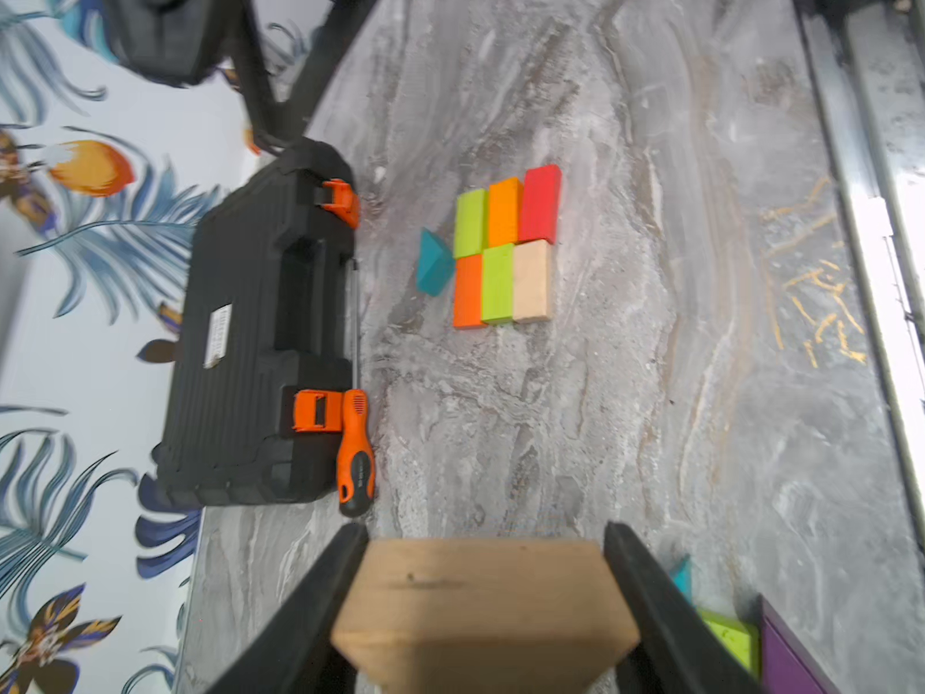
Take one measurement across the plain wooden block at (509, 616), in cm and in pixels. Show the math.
True size: about 5.0 cm
Opposite edges: (337, 616), (632, 616)
Size in pixels = 632 - 337 = 295 px
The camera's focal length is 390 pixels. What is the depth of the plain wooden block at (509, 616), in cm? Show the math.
Distance = focal length * true size / size in pixels = 390 * 5.0 / 295 = 6.6 cm
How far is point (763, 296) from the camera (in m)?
0.23
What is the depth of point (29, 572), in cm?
44.4
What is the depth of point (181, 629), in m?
0.52
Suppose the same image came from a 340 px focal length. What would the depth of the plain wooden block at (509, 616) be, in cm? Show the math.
Distance = focal length * true size / size in pixels = 340 * 5.0 / 295 = 5.8 cm
